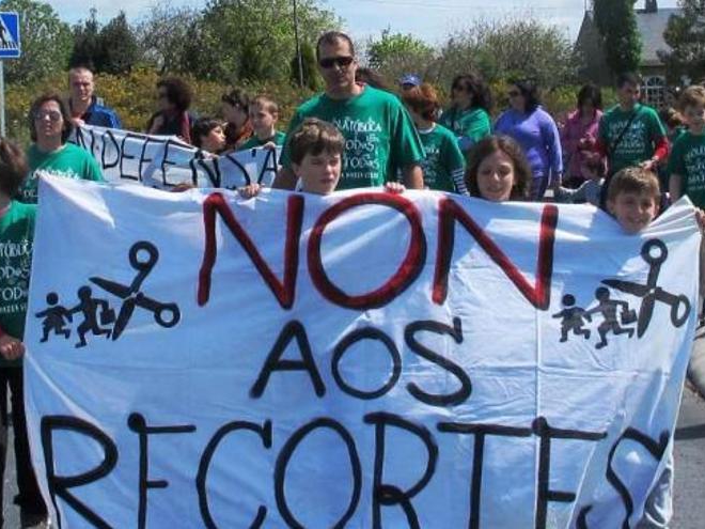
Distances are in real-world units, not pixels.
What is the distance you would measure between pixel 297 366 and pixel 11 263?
1.09 meters

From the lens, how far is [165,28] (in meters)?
61.5

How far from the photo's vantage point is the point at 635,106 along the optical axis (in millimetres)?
11249

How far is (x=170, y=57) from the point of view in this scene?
60.7 metres

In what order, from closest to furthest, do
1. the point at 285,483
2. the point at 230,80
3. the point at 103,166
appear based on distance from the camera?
the point at 285,483, the point at 103,166, the point at 230,80

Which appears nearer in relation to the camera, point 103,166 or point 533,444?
point 533,444

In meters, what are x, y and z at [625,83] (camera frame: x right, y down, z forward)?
(2.06, -1.36, 11.22)

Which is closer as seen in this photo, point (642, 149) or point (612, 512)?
point (612, 512)

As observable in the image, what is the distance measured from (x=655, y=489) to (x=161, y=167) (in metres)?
5.58

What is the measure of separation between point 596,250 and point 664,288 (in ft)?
0.85

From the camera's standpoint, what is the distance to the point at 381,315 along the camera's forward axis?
15.6 ft

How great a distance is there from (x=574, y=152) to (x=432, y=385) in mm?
7859

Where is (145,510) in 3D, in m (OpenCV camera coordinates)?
(-0.65, 0.77, 4.63)

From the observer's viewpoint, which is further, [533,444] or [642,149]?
[642,149]

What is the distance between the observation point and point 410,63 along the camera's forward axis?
60292 millimetres

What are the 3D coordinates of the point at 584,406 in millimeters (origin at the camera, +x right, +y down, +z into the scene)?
(745, 456, 4773)

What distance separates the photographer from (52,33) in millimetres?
72483

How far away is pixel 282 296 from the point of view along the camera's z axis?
4.78 metres

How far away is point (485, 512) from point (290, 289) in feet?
3.08

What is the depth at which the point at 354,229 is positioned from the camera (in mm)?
4865

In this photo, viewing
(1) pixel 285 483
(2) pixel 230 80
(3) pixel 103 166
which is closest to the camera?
(1) pixel 285 483

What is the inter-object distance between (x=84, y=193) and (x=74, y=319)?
432mm

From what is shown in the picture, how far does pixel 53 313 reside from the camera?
4744 mm
